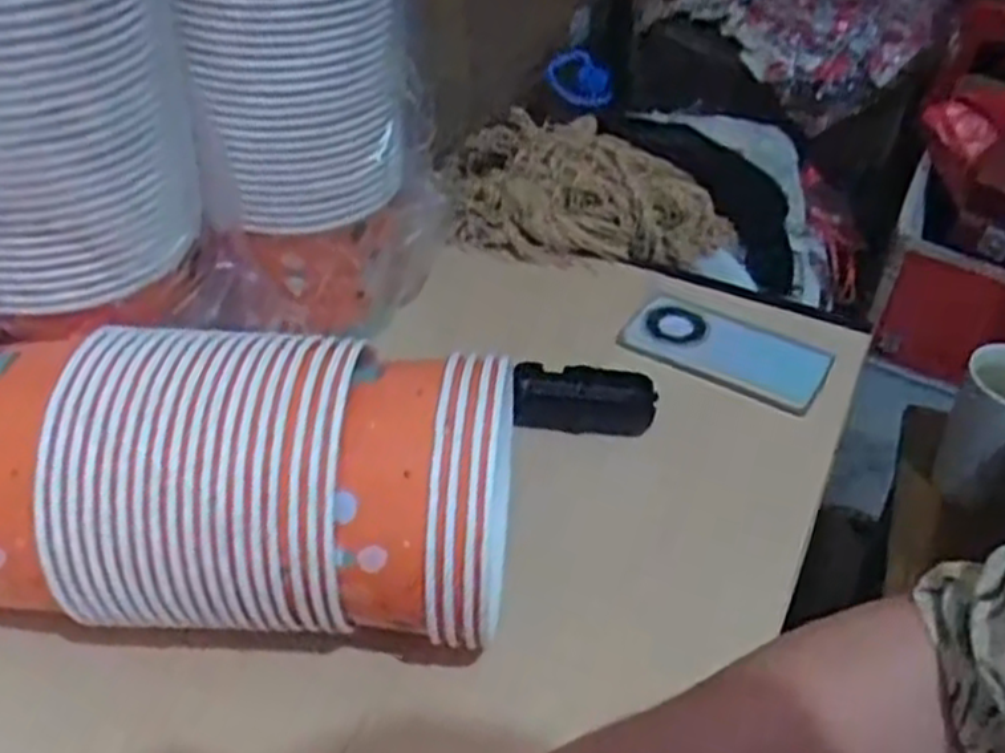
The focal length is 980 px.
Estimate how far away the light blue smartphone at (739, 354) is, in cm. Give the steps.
Edge pixels: (636, 314), (821, 387)
Real size across the view ≈ 16.6 cm
Size in the image = √((821 − 636)² + (387 − 314)²) = 199 px
Distance from the camera = focal length × real size ÷ size in the image = 980 × 16.6 ÷ 199 = 81.7 cm
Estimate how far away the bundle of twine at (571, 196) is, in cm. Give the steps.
Edge pixels: (442, 181), (708, 192)
Real size across the view ≈ 25.8 cm
Size in the image = √((708 − 442)² + (192 − 181)²) = 266 px
Distance from the camera = focal length × real size ÷ size in the image = 980 × 25.8 ÷ 266 = 95.1 cm
